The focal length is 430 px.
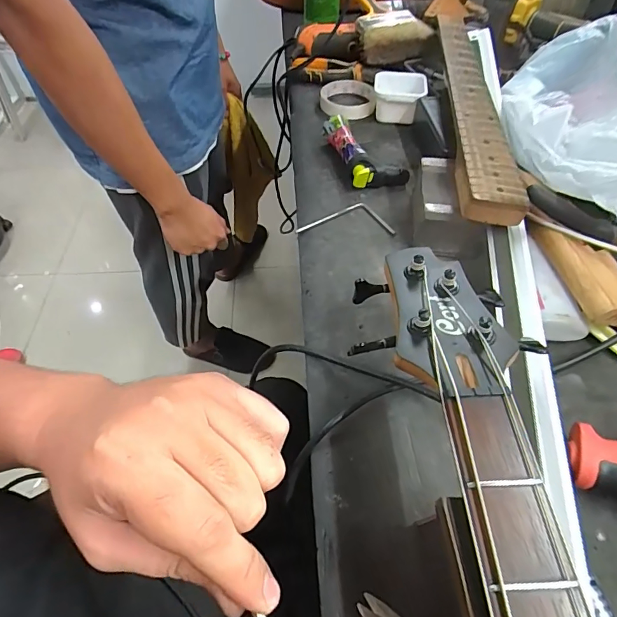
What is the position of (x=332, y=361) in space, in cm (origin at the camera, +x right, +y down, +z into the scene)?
(2.2, 4.7, 38.7)

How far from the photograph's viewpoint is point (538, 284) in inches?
15.77

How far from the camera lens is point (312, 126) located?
0.62 meters

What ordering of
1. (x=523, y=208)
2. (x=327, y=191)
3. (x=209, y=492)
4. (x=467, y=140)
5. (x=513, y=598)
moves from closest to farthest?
(x=209, y=492), (x=513, y=598), (x=523, y=208), (x=467, y=140), (x=327, y=191)

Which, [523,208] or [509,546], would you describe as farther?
[523,208]

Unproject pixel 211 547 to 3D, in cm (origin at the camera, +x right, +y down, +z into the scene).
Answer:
(-3.6, 8.9, 16.2)

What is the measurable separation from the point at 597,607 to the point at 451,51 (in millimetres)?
622

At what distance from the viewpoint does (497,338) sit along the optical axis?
0.29 metres

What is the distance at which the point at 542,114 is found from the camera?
439 mm

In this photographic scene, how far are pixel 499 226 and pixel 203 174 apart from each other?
484 millimetres

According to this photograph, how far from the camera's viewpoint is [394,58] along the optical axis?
26.89 inches

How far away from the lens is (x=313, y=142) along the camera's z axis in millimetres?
601

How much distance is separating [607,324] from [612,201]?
107mm

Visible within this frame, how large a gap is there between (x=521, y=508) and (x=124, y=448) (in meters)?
0.19

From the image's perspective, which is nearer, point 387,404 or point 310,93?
point 387,404

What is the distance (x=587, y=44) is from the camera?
1.682 ft

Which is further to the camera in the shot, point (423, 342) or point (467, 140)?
point (467, 140)

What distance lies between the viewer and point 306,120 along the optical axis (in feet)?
2.08

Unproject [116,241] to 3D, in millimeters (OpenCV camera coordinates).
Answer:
(-808, -282, 1824)

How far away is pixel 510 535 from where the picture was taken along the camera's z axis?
0.21 m

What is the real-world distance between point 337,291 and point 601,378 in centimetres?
24.8

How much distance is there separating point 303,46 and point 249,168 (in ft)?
1.15

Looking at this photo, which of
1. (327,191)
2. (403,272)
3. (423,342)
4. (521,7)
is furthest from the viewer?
(521,7)
